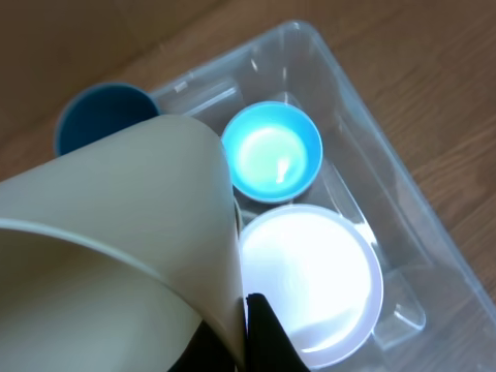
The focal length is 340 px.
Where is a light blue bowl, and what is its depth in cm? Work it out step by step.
Position in the image: (271, 137)
Edge pixels: (261, 102), (286, 199)
Size in the image = √((286 - 261)² + (199 - 102)²) = 100 px
Actual size ≈ 12.2 cm
Distance = focal length × actual size / size in the image = 340 × 12.2 / 100 = 41.5 cm
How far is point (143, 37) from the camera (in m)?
0.486
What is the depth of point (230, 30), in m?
0.511
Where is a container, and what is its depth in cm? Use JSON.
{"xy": [441, 331], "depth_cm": 40.7}
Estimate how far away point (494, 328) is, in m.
0.295
